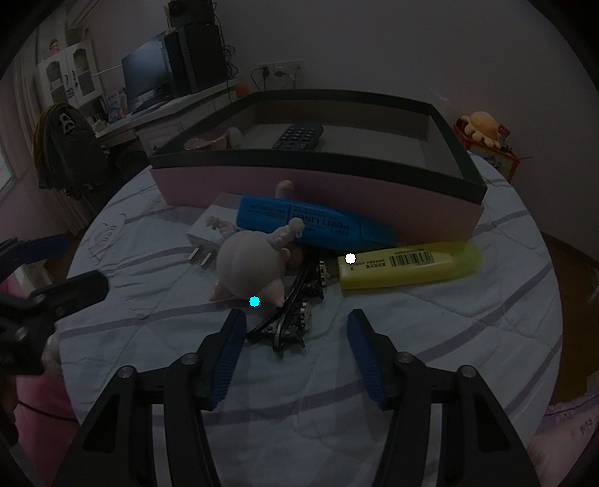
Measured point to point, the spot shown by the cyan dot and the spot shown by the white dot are 2.5 in apart.
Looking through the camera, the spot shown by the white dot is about 5.4 in away.
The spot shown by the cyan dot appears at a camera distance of 5.3 in.
